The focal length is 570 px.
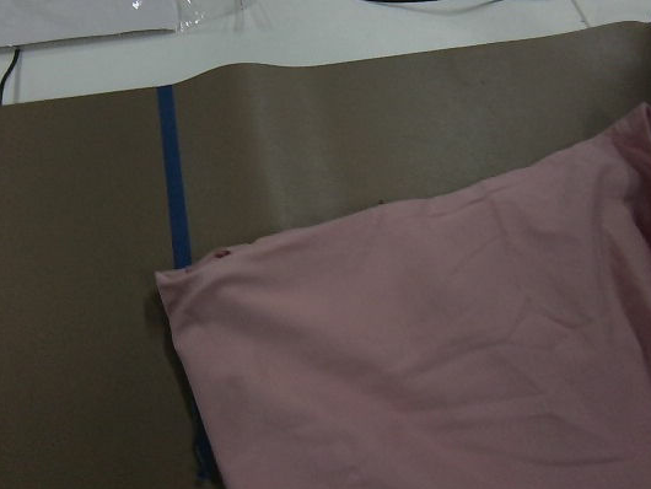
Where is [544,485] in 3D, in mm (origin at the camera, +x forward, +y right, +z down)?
(278, 107, 117)

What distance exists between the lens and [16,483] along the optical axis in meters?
0.269

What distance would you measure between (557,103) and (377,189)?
0.480 ft

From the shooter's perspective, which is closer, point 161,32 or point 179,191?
point 179,191

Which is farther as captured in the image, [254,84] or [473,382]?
[254,84]

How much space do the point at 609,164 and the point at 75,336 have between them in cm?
33.7

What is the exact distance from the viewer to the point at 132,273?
31.9 cm

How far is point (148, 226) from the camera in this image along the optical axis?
332 mm

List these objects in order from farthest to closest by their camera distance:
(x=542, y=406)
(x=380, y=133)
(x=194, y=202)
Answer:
(x=380, y=133) > (x=194, y=202) > (x=542, y=406)

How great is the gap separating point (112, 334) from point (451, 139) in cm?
23.7

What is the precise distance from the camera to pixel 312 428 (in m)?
0.286

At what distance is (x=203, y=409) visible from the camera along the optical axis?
0.945ft

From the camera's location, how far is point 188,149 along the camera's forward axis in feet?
1.174

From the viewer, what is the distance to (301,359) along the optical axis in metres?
0.302

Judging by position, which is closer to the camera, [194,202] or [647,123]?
[194,202]

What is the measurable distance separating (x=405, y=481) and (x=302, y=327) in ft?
0.303

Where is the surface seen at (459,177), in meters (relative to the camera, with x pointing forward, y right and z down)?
(0.358, 0.085, -0.042)

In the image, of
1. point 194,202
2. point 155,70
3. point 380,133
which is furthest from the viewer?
point 155,70

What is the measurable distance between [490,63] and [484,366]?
0.722 ft

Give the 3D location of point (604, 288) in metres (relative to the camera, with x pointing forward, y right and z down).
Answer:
(0.328, 0.161, 0.025)

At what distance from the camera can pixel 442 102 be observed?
0.385 metres

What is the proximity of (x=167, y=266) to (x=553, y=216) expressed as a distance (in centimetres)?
23.1

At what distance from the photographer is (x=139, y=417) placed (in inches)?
11.22
